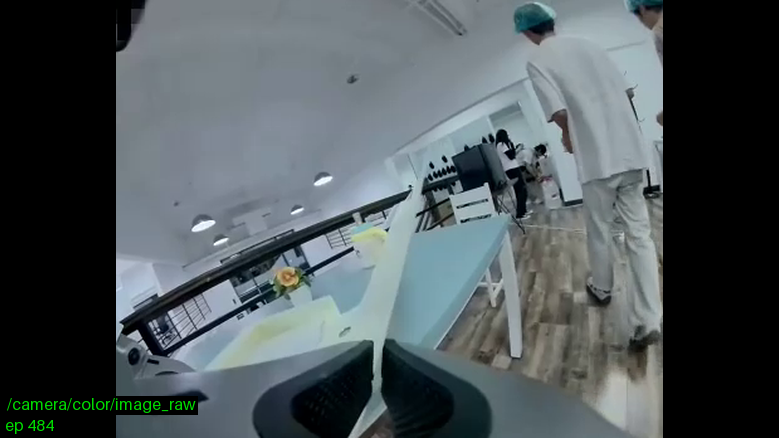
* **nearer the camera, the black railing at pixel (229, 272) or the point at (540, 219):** The black railing at pixel (229, 272).
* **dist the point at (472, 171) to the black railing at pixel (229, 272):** 2.21 metres.
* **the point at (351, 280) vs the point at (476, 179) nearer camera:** The point at (351, 280).
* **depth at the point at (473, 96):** 3.01 metres.
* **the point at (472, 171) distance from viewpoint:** 1.97 metres.
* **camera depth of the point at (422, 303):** 0.34 metres.
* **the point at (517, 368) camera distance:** 0.69 metres.
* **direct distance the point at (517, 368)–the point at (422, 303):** 0.91 metres.
